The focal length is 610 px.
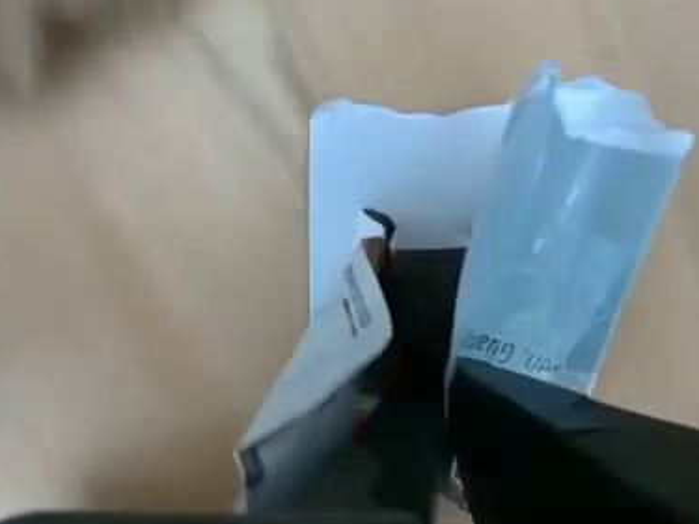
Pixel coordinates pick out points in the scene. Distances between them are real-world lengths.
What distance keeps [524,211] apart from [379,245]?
0.025 metres

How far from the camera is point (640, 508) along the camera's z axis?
0.043 meters

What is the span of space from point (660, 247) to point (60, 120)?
0.341ft

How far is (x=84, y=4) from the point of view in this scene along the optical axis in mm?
96

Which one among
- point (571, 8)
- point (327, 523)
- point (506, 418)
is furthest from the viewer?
point (571, 8)

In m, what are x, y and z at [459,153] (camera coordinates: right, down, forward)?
(0.019, -0.018, 0.101)

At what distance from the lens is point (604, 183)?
0.092m

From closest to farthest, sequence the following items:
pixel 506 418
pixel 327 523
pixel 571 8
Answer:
1. pixel 327 523
2. pixel 506 418
3. pixel 571 8

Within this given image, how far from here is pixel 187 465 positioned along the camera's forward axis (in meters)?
0.116

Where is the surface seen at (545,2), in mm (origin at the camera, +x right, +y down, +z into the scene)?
(31, -41, 95)

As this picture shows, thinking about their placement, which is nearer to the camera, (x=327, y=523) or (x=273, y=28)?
(x=327, y=523)

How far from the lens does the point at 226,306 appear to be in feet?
0.354

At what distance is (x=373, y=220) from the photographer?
104 millimetres

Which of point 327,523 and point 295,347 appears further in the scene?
point 295,347

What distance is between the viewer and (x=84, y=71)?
0.098 metres

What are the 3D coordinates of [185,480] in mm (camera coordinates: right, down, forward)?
(-31, 42, 116)

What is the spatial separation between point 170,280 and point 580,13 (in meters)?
0.081

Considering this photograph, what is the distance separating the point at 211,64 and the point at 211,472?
7.4cm

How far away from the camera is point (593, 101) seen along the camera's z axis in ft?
0.309

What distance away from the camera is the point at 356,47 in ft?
0.318

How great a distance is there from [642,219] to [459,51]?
40mm

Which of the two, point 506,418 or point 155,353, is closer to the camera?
point 506,418

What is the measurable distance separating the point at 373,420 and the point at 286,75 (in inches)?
2.20
